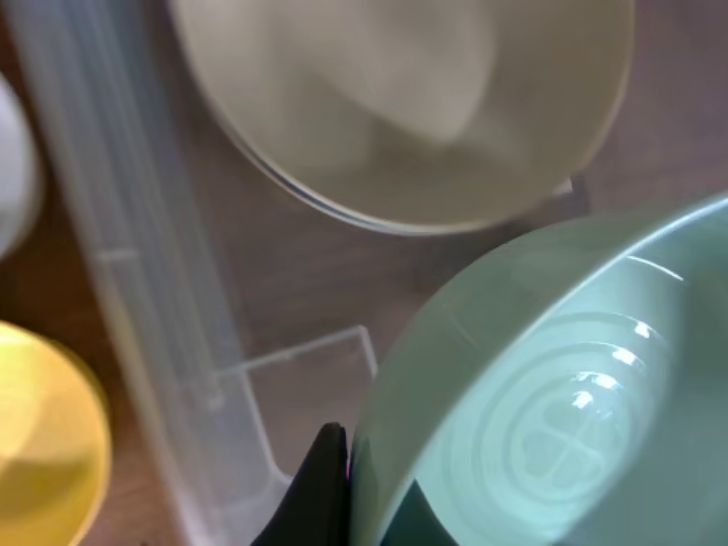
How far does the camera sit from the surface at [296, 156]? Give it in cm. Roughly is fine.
23 cm
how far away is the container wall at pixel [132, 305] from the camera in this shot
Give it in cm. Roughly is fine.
25 cm
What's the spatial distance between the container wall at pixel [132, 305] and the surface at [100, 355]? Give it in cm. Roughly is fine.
3 cm
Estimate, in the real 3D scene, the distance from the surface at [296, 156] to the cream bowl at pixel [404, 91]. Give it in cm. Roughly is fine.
7 cm
